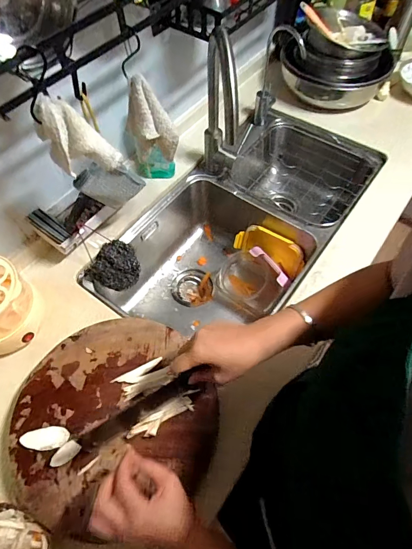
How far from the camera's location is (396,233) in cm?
77.2

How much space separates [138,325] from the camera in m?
0.62

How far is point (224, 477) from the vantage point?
52.2 cm

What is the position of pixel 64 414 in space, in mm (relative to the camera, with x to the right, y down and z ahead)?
(-223, 220, 553)

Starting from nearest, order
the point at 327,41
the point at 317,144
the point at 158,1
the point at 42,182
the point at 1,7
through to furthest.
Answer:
the point at 1,7 < the point at 158,1 < the point at 42,182 < the point at 327,41 < the point at 317,144

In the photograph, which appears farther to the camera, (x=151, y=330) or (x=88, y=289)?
(x=88, y=289)

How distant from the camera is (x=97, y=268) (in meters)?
0.72

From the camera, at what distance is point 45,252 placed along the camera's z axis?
751 millimetres

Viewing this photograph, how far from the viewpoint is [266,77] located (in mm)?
1028

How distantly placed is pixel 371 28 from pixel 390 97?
0.589 feet

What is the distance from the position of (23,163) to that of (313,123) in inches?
28.76

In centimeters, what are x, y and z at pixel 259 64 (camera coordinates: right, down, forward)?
(15.7, -61.2, 102.3)

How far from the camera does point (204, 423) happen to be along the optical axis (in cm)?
54.4

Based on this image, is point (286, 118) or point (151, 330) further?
point (286, 118)

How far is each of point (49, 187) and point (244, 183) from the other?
515mm

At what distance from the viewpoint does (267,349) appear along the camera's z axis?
1.462 ft

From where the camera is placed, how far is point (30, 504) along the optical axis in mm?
493

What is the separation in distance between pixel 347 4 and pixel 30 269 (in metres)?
1.05

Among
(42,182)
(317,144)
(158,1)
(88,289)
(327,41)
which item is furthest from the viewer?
(317,144)

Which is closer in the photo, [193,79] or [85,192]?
[85,192]

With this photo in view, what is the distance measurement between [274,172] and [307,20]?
0.38 m

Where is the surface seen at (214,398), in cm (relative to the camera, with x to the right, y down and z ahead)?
(1.3, 19.6, 55.6)

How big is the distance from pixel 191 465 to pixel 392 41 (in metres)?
1.04
